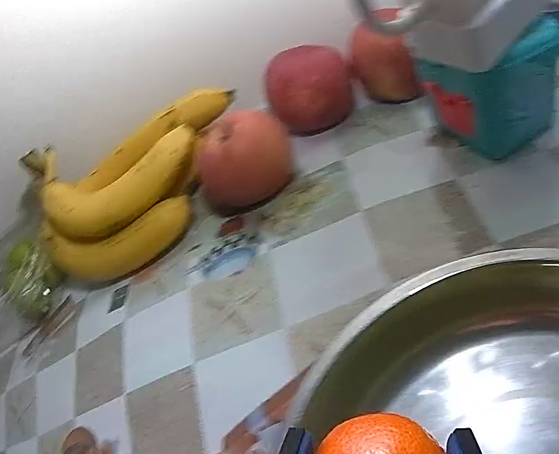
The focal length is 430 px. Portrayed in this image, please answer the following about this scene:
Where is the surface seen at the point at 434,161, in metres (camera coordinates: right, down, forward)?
(0.104, -0.048, 0.279)

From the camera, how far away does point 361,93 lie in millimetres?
371

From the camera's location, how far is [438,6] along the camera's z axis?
17.3 centimetres

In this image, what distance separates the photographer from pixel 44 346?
1.215 ft

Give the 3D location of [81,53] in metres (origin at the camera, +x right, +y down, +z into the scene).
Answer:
(-0.202, -0.181, 0.369)

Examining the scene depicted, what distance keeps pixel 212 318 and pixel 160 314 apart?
2.03 inches

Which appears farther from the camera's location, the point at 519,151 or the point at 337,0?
the point at 337,0

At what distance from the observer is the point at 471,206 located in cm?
24.3

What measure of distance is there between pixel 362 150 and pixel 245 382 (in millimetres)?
187

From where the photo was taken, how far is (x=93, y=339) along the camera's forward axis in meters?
0.332

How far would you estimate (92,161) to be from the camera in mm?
436

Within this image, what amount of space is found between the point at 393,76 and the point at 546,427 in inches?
10.65

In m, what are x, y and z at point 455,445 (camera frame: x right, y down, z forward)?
(0.045, 0.056, 0.093)

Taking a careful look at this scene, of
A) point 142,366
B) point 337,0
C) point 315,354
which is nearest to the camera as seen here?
point 315,354

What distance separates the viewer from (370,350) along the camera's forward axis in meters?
0.191

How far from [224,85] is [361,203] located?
0.665ft

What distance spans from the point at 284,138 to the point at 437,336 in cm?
18.2

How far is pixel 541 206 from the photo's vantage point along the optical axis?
8.71 inches

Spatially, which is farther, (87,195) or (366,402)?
(87,195)

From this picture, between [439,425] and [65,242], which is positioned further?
[65,242]

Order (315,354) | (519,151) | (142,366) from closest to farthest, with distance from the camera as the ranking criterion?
1. (315,354)
2. (519,151)
3. (142,366)

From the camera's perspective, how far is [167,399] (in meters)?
0.259

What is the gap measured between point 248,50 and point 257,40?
0.012 m
